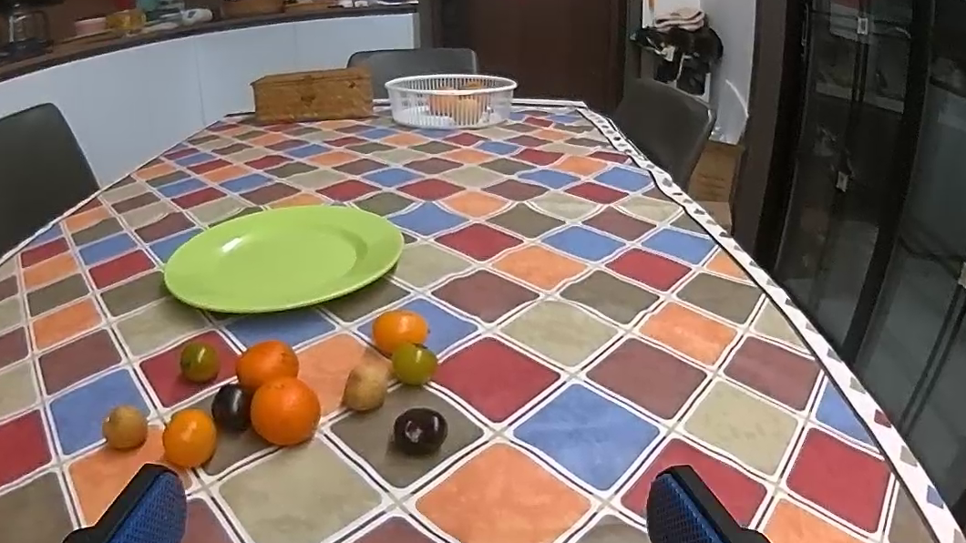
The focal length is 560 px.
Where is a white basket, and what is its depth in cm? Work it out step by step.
Position in the image: (426, 102)
Edge pixels: (390, 102), (511, 102)
Apparent size = 511 − 390 = 121 px
Actual size ≈ 23.0 cm
Depth = focal length × actual size / apparent size = 560 × 23.0 / 121 = 106.4 cm
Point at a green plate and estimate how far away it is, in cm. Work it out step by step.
Position in the image: (279, 259)
Edge pixels: (164, 278), (402, 239)
Apparent size = √((402 − 164)² + (278 − 239)²) = 241 px
Actual size ≈ 21.7 cm
Depth = focal length × actual size / apparent size = 560 × 21.7 / 241 = 50.4 cm
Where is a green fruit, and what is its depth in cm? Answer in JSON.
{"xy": [416, 365], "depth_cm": 34.4}
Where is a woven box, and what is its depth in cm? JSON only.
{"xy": [329, 94], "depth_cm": 110.6}
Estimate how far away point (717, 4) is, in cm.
182.7
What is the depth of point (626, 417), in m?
0.319
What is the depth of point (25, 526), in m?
0.242
